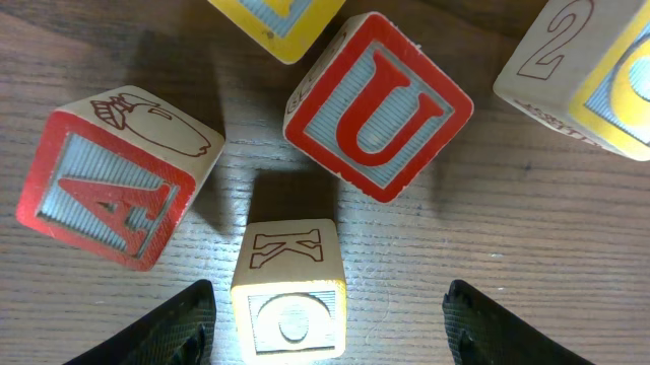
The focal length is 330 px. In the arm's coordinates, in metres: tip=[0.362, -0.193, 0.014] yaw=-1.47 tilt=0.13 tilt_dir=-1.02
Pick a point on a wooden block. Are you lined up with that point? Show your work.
Wooden block: pixel (287, 293)
Going straight down, the gripper lands at: (324, 299)
Gap right in the picture ≈ -0.010 m
Gap up in the picture ≈ 0.008 m
Picture right, in the arm's axes = (cos(yaw), sin(yaw)) = (cos(-1.47), sin(-1.47)) = (0.101, -0.995)
Picture up, in the arm's axes = (-sin(yaw), cos(yaw)) = (0.995, 0.101)
Move = gap right × picture right + gap up × picture up = -0.010 × (0.101, -0.995) + 0.008 × (0.995, 0.101) = (0.007, 0.011) m
New position = tip + move = (0.362, -0.193) + (0.007, 0.011) = (0.369, -0.182) m
Distance to move = √(0.007² + 0.011²) = 0.013 m
Lined up (within 0.02 m)? 0.013 < 0.02, so yes
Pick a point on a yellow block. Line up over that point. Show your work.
Yellow block: pixel (285, 23)
Going straight down, the gripper lands at: (324, 299)
Gap right in the picture ≈ -0.009 m
Gap up in the picture ≈ 0.071 m
Picture right, in the arm's axes = (cos(yaw), sin(yaw)) = (cos(-1.47), sin(-1.47)) = (0.101, -0.995)
Picture up, in the arm's axes = (-sin(yaw), cos(yaw)) = (0.995, 0.101)
Move = gap right × picture right + gap up × picture up = -0.009 × (0.101, -0.995) + 0.071 × (0.995, 0.101) = (0.070, 0.016) m
New position = tip + move = (0.362, -0.193) + (0.070, 0.016) = (0.432, -0.177) m
Distance to move = √(0.070² + 0.016²) = 0.072 m
Lined up already (within 0.02 m)? 0.072 ≥ 0.02, so no
